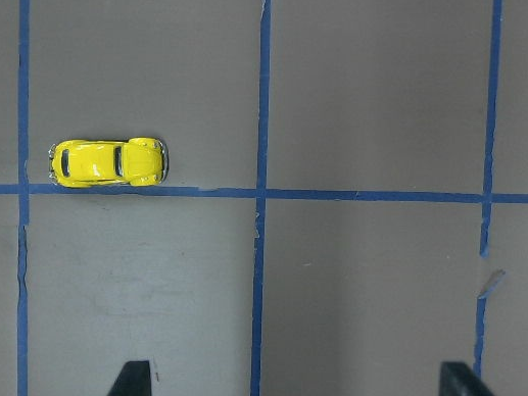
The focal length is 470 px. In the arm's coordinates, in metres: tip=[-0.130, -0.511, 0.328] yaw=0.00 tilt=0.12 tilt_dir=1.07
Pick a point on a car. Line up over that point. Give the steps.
Car: at (137, 160)
Where the gripper would land: (251, 256)
Offset right in the image ≈ -0.109 m
Offset up in the image ≈ 0.099 m
Image right, in the arm's axes = (cos(yaw), sin(yaw)) = (cos(0.00), sin(0.00)) = (1.000, 0.000)
Image up, in the arm's axes = (-sin(yaw), cos(yaw)) = (0.000, 1.000)
Move = offset right × image right + offset up × image up = -0.109 × (1.000, 0.000) + 0.099 × (0.000, 1.000) = (-0.109, 0.099) m
Goal = tip + move = (-0.130, -0.511) + (-0.109, 0.099) = (-0.239, -0.412) m
Length of the move = √((-0.109)² + 0.099²) = 0.147 m
Lined up already (within 0.02 m)? 0.147 ≥ 0.02, so no
